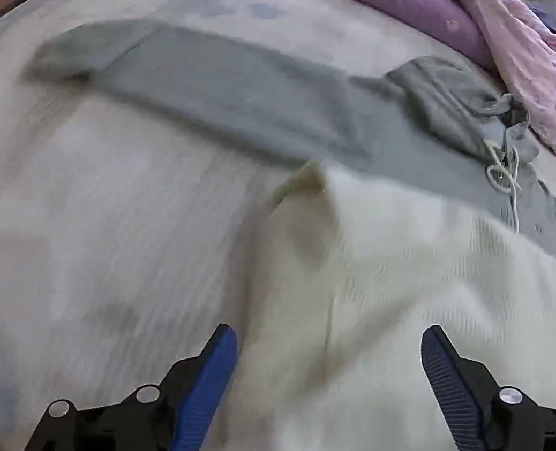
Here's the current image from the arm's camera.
farther from camera: the spot at pixel column 148, row 417 or the spot at pixel column 248, row 20? The spot at pixel column 248, row 20.
The spot at pixel column 148, row 417 and the spot at pixel column 158, row 377: distance? Round it. Spell it out. Five inches.
The spot at pixel column 140, row 53 or the spot at pixel column 449, row 368: which one is nearer the camera? The spot at pixel column 449, row 368.
depth of the spot at pixel column 509, row 50
Round it. Spell it out. Twenty-one inches.
Which one is closer up, the spot at pixel column 113, row 29 or the spot at pixel column 158, row 377? The spot at pixel column 158, row 377.
How long would a straight line from the spot at pixel column 509, row 50 to the spot at pixel column 113, row 29 be? Round it. Spell it out. Thirty inches.
